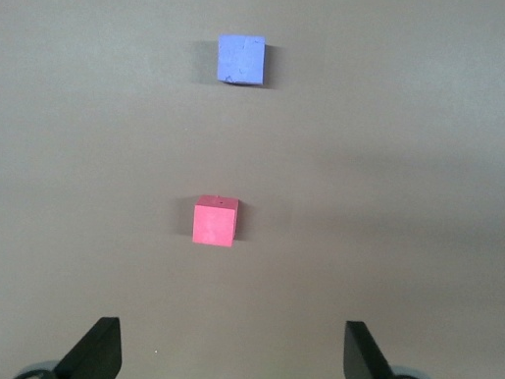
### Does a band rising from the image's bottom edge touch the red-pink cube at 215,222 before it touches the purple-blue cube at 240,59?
yes

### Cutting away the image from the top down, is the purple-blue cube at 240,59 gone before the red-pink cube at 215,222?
yes

